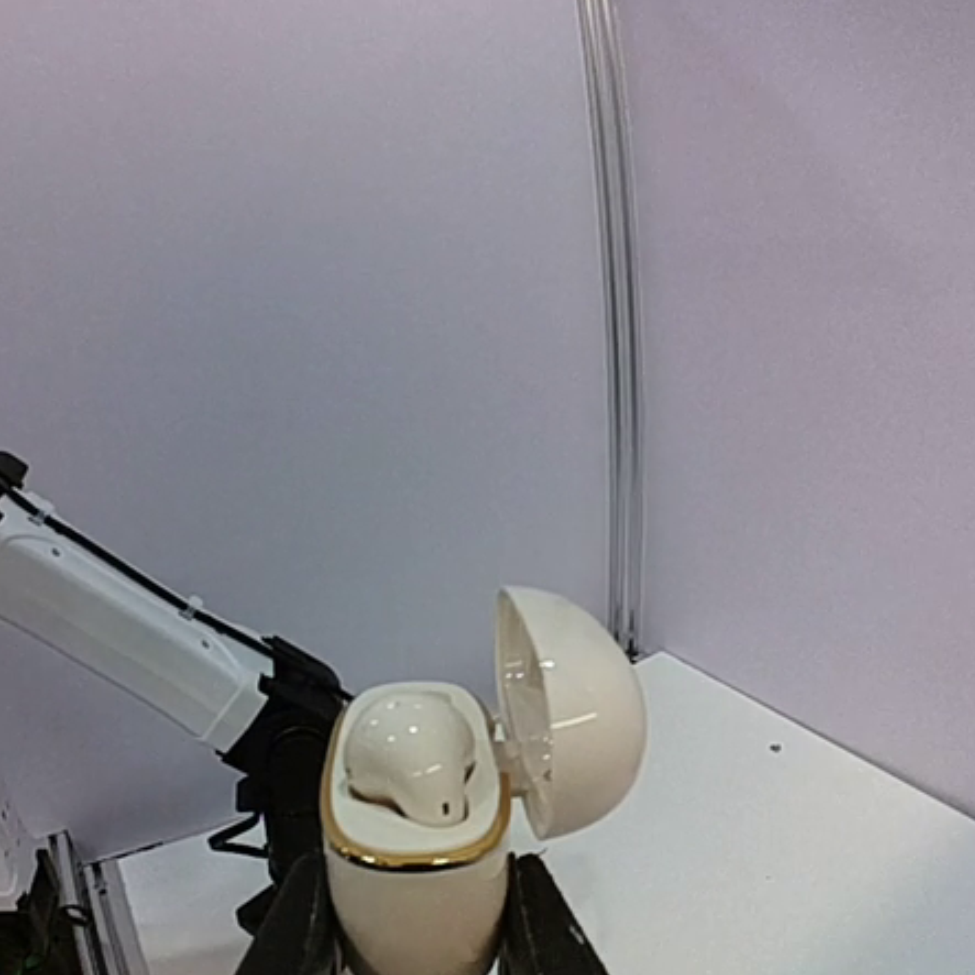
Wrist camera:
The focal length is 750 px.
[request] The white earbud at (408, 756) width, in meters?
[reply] roughly 0.015 m
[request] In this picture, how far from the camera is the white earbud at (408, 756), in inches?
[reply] roughly 3.1 in
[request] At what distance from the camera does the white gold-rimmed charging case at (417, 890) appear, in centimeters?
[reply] roughly 7.3 cm
